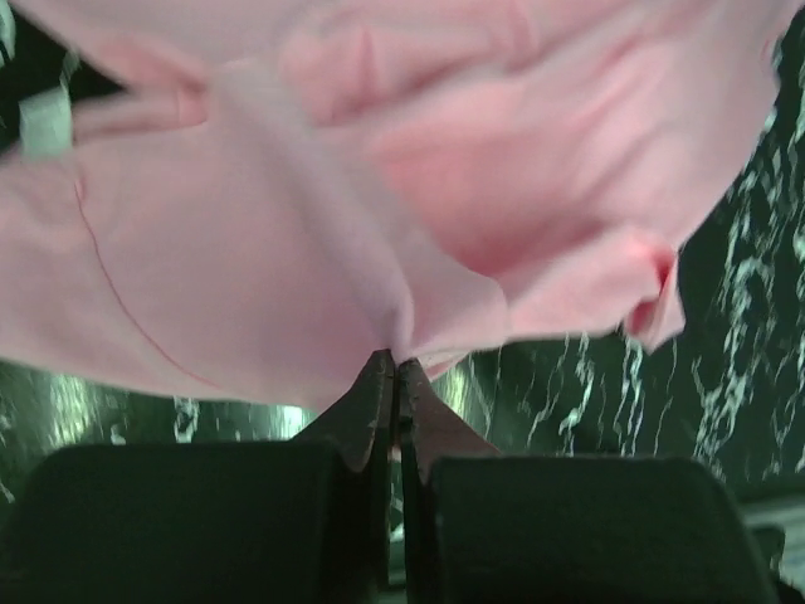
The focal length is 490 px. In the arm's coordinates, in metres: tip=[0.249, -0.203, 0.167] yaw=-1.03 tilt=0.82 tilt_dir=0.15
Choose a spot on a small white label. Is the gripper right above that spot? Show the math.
Small white label: at (45, 113)
Where the gripper would land: (313, 316)
Gap right in the picture ~ -0.124 m
Gap up in the picture ~ 0.102 m
Picture right, in the arm's axes = (cos(yaw), sin(yaw)) = (cos(-1.03), sin(-1.03)) = (0.515, -0.857)
Picture up, in the arm's axes = (-sin(yaw), cos(yaw)) = (0.857, 0.515)
Move = gap right * picture right + gap up * picture up = -0.124 * (0.515, -0.857) + 0.102 * (0.857, 0.515) = (0.024, 0.159) m
Goal = tip + move = (0.249, -0.203) + (0.024, 0.159) = (0.273, -0.044) m
Distance to move = sqrt(0.024**2 + 0.159**2) = 0.161 m
Lined up (within 0.02 m)? 0.161 >= 0.02, so no
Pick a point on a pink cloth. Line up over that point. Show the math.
Pink cloth: at (322, 183)
Where the gripper would land: (313, 316)
Gap right in the picture ~ 0.001 m
Gap up in the picture ~ 0.068 m
Picture right, in the arm's axes = (cos(yaw), sin(yaw)) = (cos(-1.03), sin(-1.03)) = (0.515, -0.857)
Picture up, in the arm's axes = (-sin(yaw), cos(yaw)) = (0.857, 0.515)
Move = gap right * picture right + gap up * picture up = 0.001 * (0.515, -0.857) + 0.068 * (0.857, 0.515) = (0.059, 0.034) m
Goal = tip + move = (0.249, -0.203) + (0.059, 0.034) = (0.308, -0.169) m
Distance to move = sqrt(0.059**2 + 0.034**2) = 0.068 m
Lined up before moving (within 0.02 m)? 0.068 >= 0.02, so no
